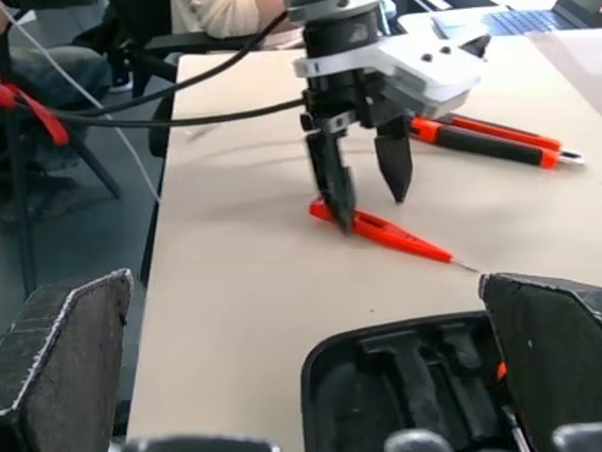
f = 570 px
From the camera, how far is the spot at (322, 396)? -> 275 mm
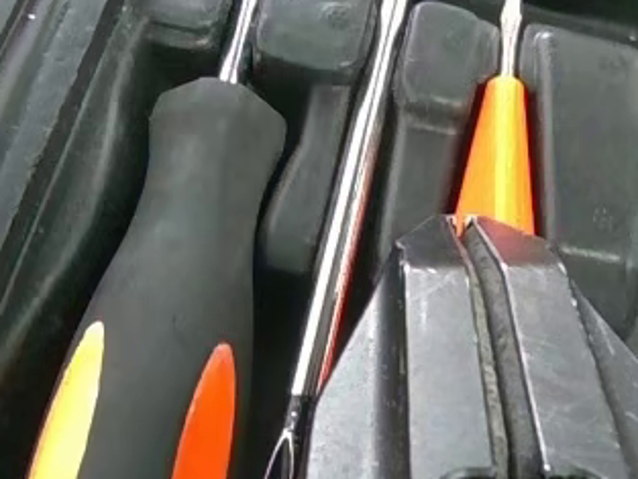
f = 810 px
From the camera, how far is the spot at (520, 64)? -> 127 mm
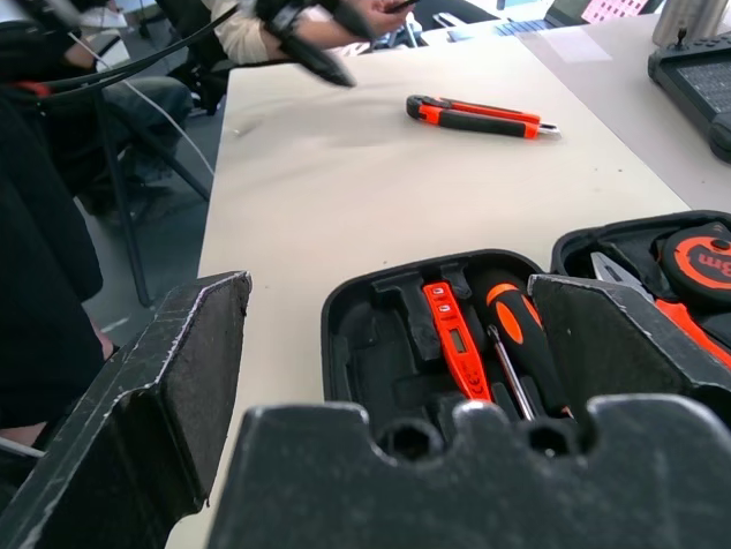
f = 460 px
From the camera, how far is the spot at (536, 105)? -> 481 mm
